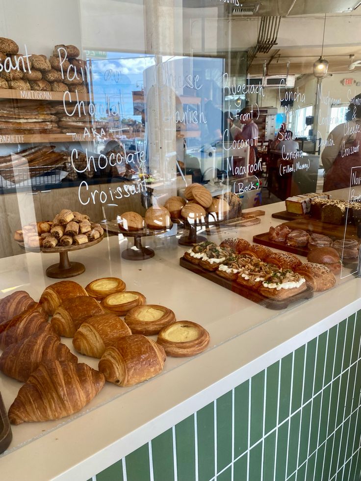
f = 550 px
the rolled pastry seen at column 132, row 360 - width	8.5 cm
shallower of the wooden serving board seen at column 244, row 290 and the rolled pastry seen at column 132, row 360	The rolled pastry
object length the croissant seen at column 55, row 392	16.4 cm
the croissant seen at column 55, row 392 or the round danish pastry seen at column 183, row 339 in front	The croissant
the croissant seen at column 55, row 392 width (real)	9.4 cm
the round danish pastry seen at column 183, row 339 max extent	10.2 cm
